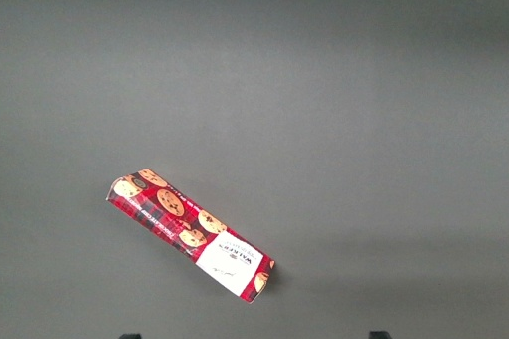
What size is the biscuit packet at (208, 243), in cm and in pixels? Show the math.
Physical span ≈ 23.4 cm
Endpoints: (120, 178), (264, 285)
Apparent span = sqrt((264 - 120)^2 + (285 - 178)^2) = 179 px
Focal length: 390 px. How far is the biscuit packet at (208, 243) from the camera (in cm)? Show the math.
Depth = focal length * physical span / apparent span = 390 * 23.4 / 179 = 51.0 cm
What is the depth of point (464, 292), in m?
0.57
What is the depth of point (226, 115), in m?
0.53
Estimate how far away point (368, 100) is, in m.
0.52
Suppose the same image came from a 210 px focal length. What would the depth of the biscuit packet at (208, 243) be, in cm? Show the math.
Depth = focal length * physical span / apparent span = 210 * 23.4 / 179 = 27.5 cm
